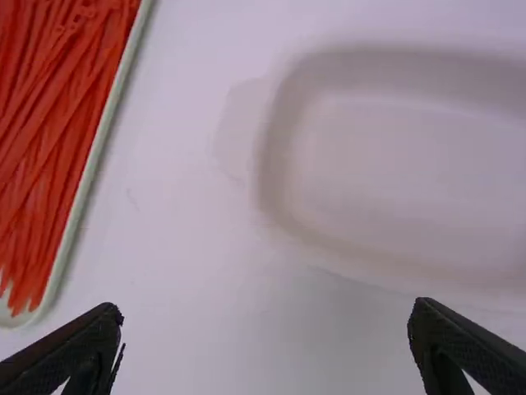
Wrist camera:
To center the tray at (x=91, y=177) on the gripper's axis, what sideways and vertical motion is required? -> Left: 0.137 m / down: 0.021 m
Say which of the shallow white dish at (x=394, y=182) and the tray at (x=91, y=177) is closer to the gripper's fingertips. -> The shallow white dish
